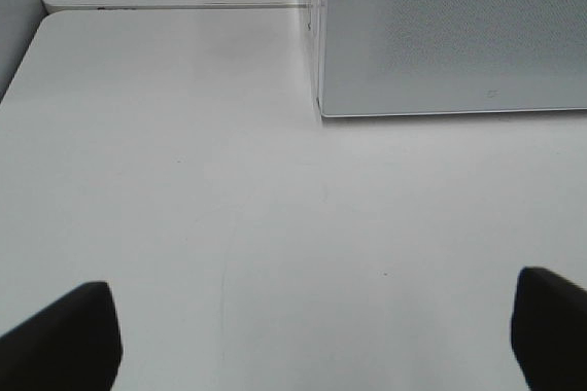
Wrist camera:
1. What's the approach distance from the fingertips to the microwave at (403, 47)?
406 millimeters
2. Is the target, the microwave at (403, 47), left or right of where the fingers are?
right
